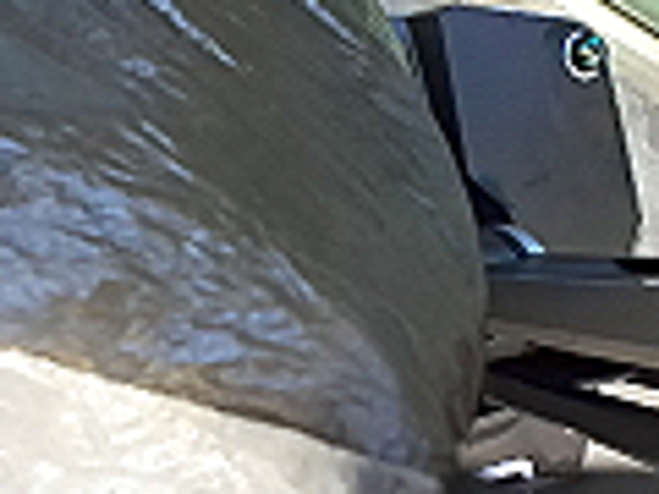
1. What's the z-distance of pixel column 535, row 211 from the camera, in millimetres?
Maybe 543 millimetres.
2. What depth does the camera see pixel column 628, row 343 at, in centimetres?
Roughly 19.6 centimetres from the viewpoint.
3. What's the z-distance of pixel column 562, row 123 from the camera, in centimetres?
57.2 centimetres, roughly.
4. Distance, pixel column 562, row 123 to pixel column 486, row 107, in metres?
About 0.101 metres, straight-line.
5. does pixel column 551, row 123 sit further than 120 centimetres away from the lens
no
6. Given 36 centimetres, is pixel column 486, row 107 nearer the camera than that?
no
